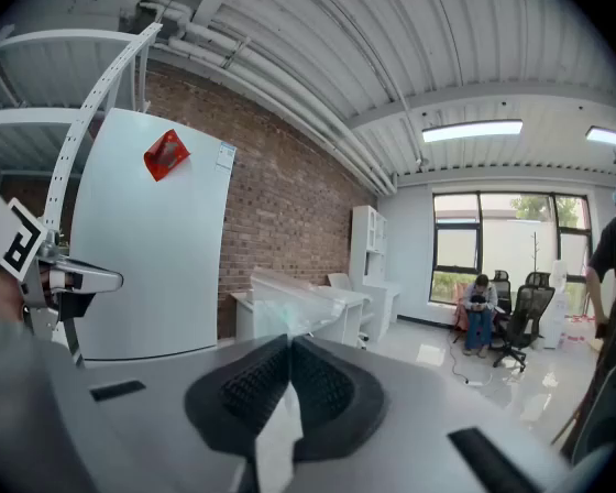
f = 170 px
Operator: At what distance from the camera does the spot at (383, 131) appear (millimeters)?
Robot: 2081 mm
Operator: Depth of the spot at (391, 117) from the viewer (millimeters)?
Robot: 1576 mm
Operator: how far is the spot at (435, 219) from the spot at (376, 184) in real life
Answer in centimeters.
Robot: 142.9 cm
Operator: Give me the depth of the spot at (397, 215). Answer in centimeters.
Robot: 330.8 cm
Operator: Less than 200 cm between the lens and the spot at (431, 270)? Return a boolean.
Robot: False
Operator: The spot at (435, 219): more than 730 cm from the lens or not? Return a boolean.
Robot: False
